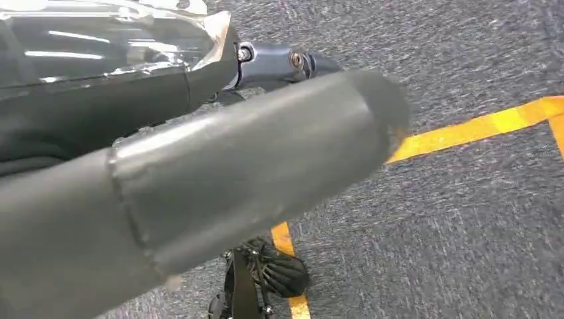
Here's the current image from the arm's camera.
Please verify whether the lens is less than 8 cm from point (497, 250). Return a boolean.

false

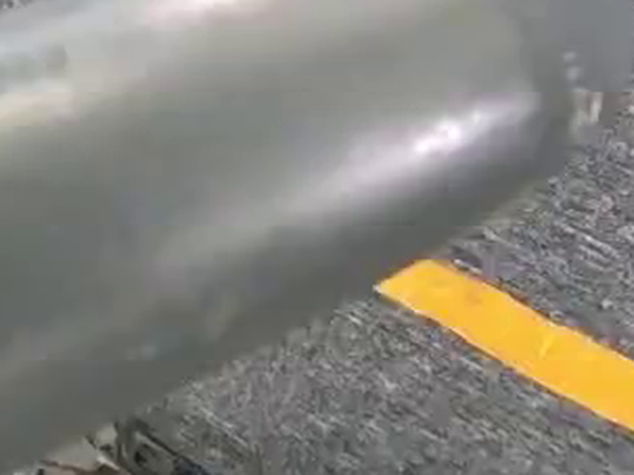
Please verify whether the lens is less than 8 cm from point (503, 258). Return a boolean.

false

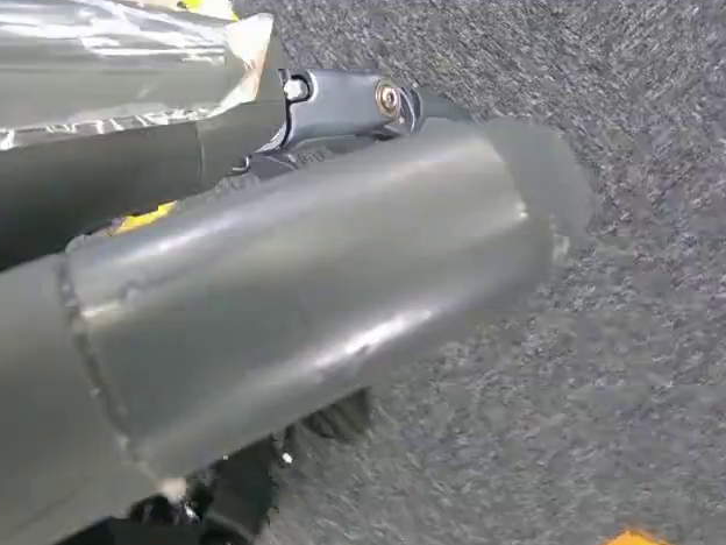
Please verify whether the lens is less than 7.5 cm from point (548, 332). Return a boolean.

false

